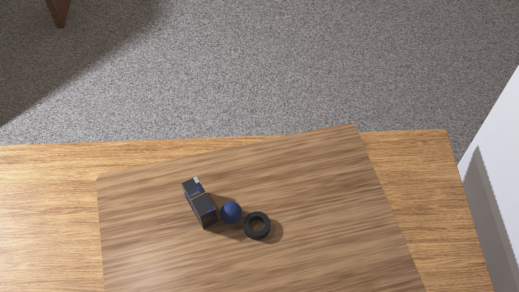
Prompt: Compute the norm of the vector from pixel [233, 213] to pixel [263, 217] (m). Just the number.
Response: 0.06

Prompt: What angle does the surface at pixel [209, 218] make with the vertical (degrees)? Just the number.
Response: 0

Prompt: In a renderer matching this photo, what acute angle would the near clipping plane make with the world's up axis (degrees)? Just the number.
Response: 57

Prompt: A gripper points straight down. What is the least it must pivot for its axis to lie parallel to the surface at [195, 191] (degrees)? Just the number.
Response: 90

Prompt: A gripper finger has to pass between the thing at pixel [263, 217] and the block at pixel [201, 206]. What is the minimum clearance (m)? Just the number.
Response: 0.05

